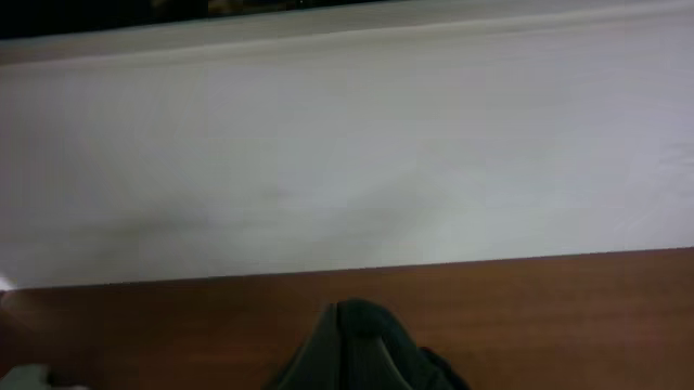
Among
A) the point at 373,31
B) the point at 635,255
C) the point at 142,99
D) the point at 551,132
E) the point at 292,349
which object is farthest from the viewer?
the point at 635,255

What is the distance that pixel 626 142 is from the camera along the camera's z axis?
43.9cm

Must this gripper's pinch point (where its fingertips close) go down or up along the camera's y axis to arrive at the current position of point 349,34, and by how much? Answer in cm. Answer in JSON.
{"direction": "up", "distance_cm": 19.9}

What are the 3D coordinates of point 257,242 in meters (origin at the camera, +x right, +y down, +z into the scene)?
(-0.141, 0.072, 0.549)

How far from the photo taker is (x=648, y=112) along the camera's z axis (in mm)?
411

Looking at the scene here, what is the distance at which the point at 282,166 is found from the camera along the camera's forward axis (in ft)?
1.507

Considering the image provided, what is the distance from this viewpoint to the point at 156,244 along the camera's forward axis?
55.1 cm

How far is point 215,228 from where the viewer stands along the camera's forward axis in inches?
20.84

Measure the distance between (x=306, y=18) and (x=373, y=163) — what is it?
7.33 inches

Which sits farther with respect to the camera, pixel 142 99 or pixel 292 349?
pixel 292 349

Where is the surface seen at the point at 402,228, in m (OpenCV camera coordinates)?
(0.083, 0.049, 0.532)

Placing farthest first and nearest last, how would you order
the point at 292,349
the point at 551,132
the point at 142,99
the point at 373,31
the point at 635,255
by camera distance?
1. the point at 635,255
2. the point at 292,349
3. the point at 551,132
4. the point at 142,99
5. the point at 373,31

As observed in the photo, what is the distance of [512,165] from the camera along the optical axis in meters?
0.459

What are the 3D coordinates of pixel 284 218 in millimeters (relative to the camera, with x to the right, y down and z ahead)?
(-93, 33, 517)

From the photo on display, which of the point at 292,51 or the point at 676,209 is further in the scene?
the point at 676,209

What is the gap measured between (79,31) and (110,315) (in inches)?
16.74

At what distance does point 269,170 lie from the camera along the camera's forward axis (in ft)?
1.519

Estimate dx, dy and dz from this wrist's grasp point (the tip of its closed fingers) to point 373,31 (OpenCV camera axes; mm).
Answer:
(27, -200, 261)

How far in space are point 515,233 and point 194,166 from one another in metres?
0.477

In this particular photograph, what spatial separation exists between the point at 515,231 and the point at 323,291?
314 millimetres

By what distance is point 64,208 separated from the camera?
0.503 metres

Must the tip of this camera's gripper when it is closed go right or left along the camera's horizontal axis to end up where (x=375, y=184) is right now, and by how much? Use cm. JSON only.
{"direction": "right", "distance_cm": 3.9}

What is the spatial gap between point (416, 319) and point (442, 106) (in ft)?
0.993

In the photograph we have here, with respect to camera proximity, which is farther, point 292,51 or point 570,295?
point 570,295

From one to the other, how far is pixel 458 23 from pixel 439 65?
0.143 feet

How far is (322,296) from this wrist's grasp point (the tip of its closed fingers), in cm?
48.0

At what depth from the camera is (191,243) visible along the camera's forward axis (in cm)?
55.0
